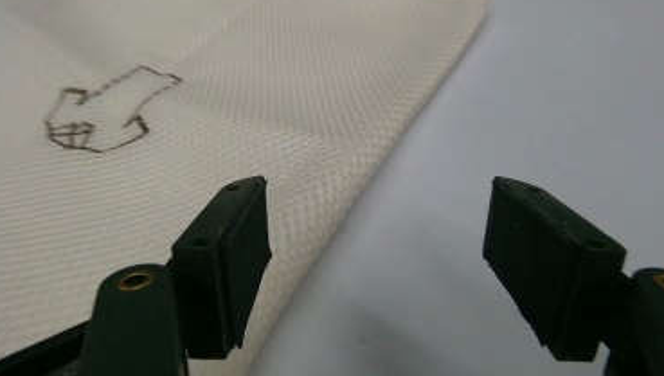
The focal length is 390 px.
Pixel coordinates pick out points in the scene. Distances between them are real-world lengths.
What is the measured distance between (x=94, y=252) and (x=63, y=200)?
0.112 ft

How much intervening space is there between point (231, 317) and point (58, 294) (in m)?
0.098

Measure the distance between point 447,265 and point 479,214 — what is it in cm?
2.8

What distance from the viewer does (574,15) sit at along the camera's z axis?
0.800 feet

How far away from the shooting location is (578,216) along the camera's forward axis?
0.252 ft

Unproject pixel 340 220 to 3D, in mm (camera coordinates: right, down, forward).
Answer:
(4, 13, 156)

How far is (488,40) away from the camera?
9.08 inches

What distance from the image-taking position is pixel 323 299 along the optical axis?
5.53 inches

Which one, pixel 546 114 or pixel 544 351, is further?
pixel 546 114

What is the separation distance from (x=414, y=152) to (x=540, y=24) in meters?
0.139

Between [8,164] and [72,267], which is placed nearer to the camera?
[72,267]

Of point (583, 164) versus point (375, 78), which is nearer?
point (583, 164)

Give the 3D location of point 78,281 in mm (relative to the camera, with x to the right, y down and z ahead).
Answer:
(-91, 33, 141)

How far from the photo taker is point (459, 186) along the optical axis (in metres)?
0.168

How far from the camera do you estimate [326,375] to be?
12.5cm

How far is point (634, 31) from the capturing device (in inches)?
9.14

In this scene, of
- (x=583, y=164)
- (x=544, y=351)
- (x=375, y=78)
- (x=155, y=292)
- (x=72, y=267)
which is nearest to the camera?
(x=155, y=292)

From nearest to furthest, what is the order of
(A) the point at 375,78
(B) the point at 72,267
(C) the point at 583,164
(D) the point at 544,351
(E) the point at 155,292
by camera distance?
(E) the point at 155,292 → (D) the point at 544,351 → (B) the point at 72,267 → (C) the point at 583,164 → (A) the point at 375,78

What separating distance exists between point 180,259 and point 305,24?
0.208m

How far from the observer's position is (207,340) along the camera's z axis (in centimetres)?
7.3

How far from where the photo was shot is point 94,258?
152 mm

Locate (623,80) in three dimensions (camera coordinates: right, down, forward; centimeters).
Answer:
(15.8, -5.8, 20.6)

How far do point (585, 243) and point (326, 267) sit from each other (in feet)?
0.311
